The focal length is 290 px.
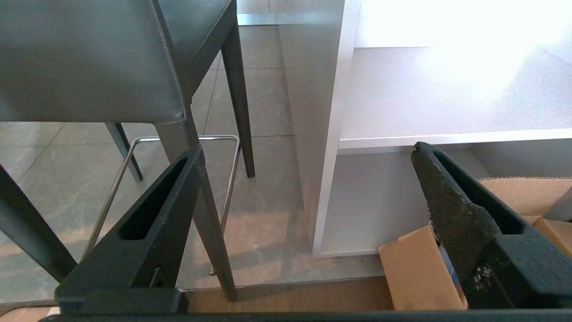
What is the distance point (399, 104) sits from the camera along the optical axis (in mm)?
483

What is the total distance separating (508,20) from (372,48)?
29.7 cm

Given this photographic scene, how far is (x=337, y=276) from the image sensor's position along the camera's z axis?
2.375ft

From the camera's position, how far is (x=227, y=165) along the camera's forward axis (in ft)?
3.313

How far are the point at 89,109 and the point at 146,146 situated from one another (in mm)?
795

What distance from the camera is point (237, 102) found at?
2.492ft

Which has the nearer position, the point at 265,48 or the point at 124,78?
the point at 124,78

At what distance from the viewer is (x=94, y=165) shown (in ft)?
3.313

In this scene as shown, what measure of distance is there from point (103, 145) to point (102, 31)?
96.4cm

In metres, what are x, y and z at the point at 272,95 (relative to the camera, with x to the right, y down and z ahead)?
(-0.065, -0.317, 1.335)

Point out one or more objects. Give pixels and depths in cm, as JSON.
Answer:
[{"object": "white shelf", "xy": [468, 58], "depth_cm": 60.4}]

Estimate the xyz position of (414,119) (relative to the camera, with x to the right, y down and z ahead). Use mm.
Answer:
(202, -70, 452)

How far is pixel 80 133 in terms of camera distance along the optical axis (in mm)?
1139

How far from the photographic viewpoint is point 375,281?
0.718 m

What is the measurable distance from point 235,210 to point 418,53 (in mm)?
637

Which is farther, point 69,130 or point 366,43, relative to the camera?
point 69,130

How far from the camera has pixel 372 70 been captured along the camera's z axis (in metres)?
0.576

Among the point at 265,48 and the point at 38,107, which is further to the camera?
the point at 265,48
